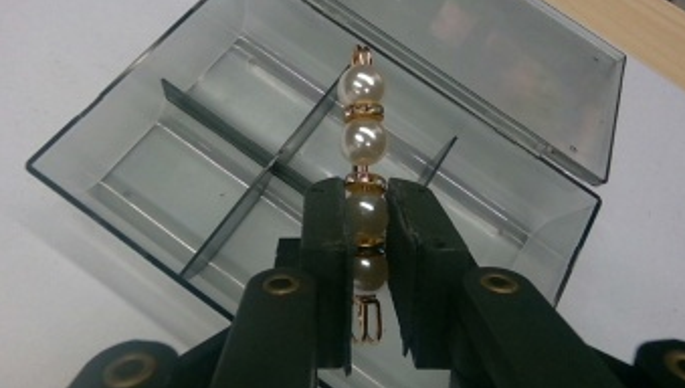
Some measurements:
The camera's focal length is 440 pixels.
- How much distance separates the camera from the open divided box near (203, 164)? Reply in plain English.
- Looking through the camera, the open divided box near (203, 164) is about 19.9 centimeters away.
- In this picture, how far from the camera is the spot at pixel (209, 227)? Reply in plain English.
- The depth at the spot at pixel (209, 227) is 19.2 centimeters.
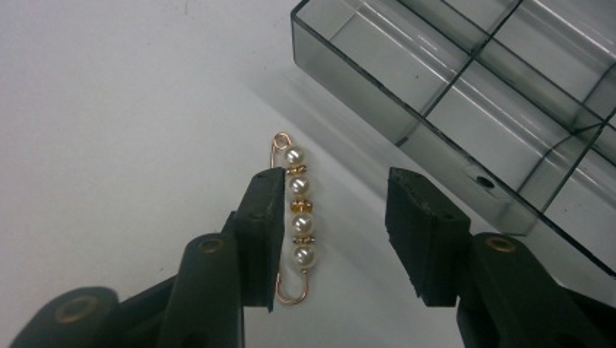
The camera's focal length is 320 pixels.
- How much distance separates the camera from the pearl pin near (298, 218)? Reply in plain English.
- Looking through the camera, the pearl pin near (298, 218) is about 14.0 centimeters away.
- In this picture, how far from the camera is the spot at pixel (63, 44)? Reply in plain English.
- The depth at the spot at pixel (63, 44) is 15.7 centimeters.
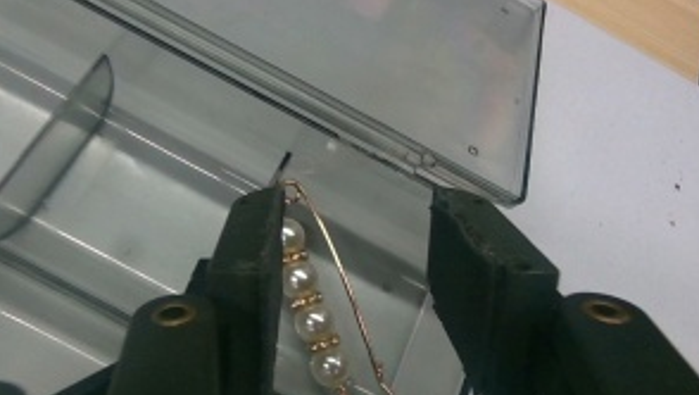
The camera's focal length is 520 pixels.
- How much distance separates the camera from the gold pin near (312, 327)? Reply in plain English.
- Looking through the camera, the gold pin near (312, 327) is about 15.0 centimeters away.
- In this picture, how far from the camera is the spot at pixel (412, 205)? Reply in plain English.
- The depth at the spot at pixel (412, 205) is 14.4 centimeters.
